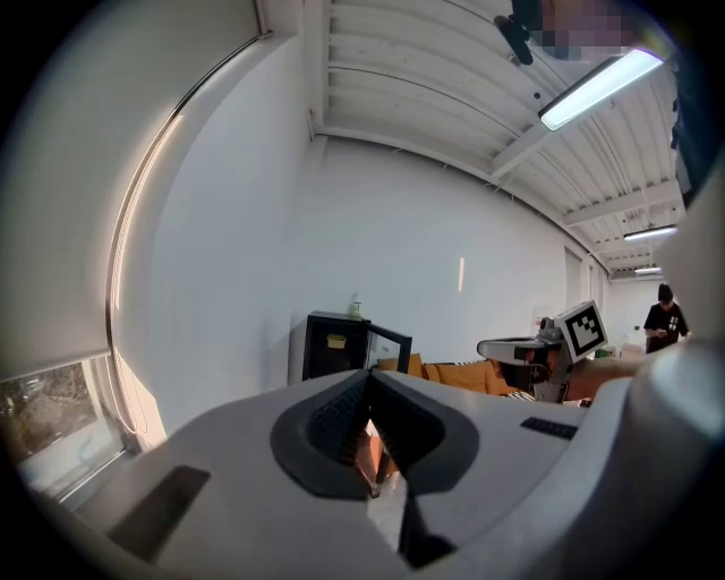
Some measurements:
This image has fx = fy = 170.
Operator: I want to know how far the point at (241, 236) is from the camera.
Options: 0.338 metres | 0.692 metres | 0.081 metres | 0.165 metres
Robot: 0.692 metres
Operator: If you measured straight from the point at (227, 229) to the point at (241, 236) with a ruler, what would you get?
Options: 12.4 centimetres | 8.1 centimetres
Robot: 12.4 centimetres
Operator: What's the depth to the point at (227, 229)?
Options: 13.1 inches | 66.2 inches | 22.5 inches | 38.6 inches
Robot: 22.5 inches
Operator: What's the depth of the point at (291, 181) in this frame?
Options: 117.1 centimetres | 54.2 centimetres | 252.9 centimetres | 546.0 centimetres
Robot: 117.1 centimetres
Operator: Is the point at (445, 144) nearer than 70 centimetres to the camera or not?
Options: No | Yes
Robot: No
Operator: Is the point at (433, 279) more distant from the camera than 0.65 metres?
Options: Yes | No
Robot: Yes
